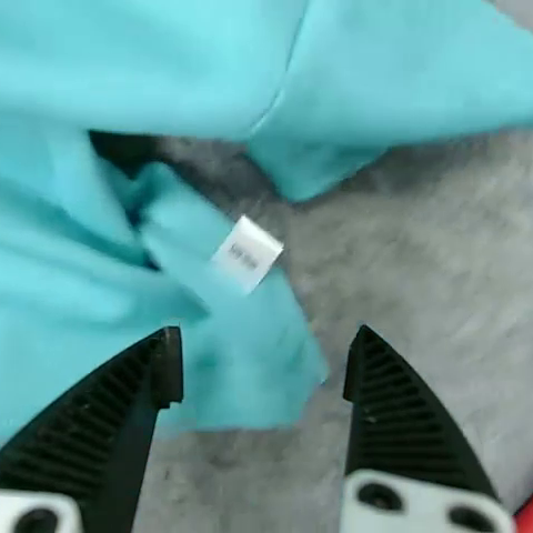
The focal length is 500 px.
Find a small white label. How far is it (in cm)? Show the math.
Pixel: (244, 257)
Edges: (225, 239), (269, 272)
Span in pixels = √((269 - 225)² + (272 - 239)²) = 55 px
Physical span ≈ 1.7 cm
Depth = focal length × physical span / span in pixels = 500 × 1.7 / 55 = 15.5 cm
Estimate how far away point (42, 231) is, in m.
0.149
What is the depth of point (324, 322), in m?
0.176
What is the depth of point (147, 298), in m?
0.158
